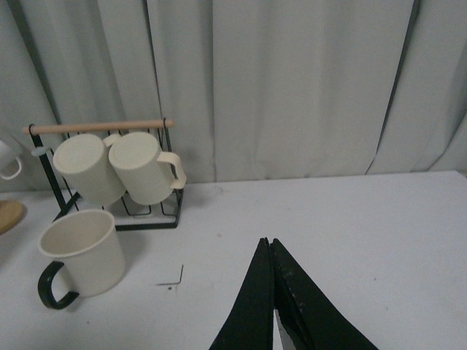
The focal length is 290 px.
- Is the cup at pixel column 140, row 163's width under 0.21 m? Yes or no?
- Yes
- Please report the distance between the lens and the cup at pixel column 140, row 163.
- 0.417 m
